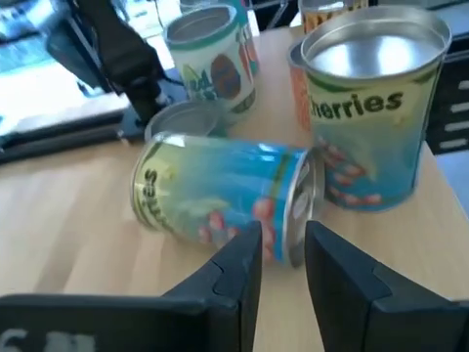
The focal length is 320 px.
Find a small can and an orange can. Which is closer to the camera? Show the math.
Small can: at (215, 184), depth ≈ 16.8 cm
Orange can: at (293, 53), depth ≈ 24.8 cm
Depths: 16.8 < 24.8
Closer to the camera: small can
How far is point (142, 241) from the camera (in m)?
0.430
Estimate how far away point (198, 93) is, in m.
0.272
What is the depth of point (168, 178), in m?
0.180
